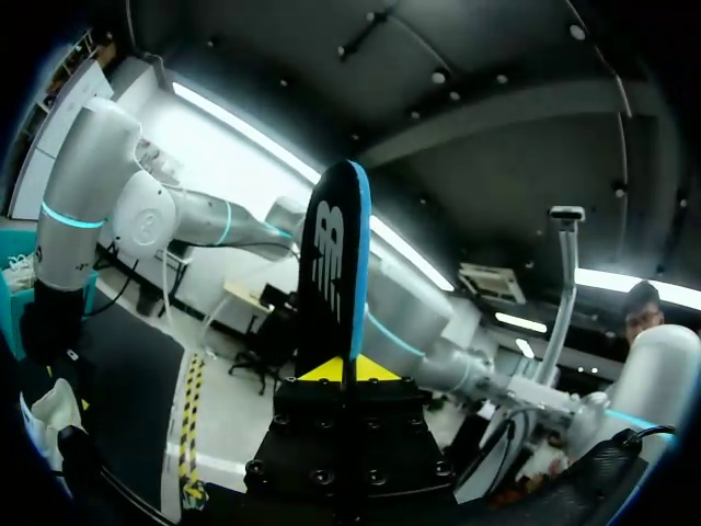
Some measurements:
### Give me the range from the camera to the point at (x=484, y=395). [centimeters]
I'd say 45.5cm.

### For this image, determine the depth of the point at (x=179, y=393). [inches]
The depth is 45.7in.

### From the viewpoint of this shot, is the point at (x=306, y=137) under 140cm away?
no

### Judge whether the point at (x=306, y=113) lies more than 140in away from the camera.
no

